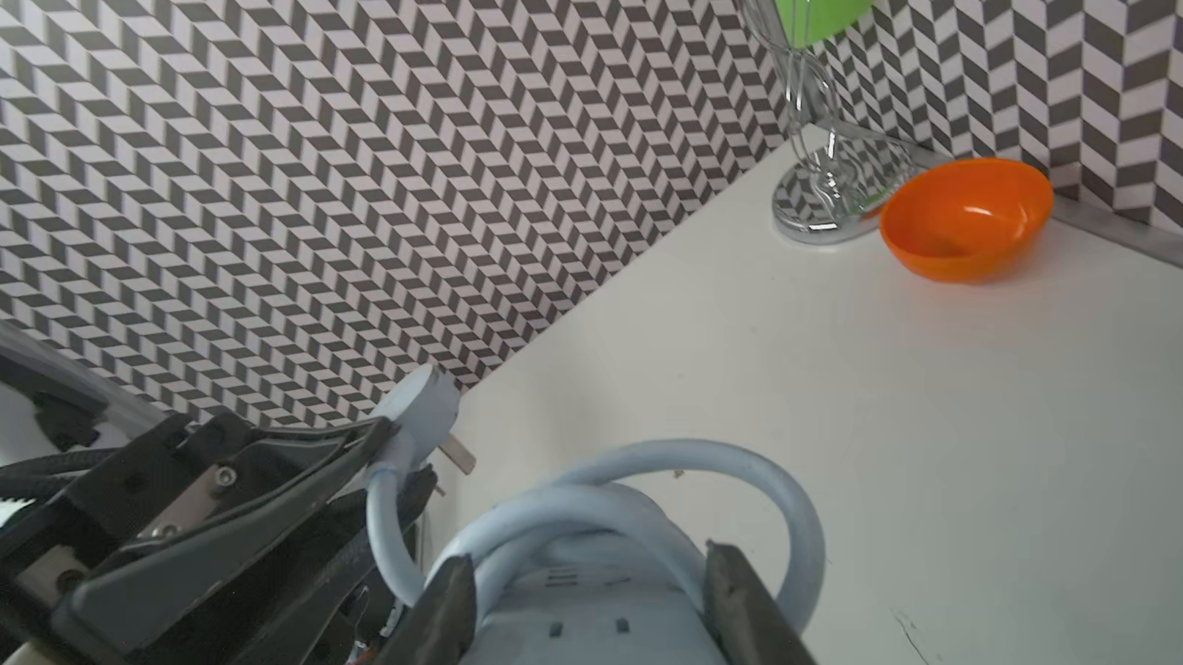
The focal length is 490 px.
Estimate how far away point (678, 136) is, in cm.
70.0
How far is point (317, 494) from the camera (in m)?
0.142
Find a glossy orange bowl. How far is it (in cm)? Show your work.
Position in the image: (962, 221)
Edges: (954, 161), (984, 278)
Size in the image = √((984 − 954)² + (278 − 161)²) = 121 px
True size ≈ 10.4 cm
Depth = focal length × true size / size in the image = 490 × 10.4 / 121 = 42.1 cm
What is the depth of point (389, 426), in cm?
15.6
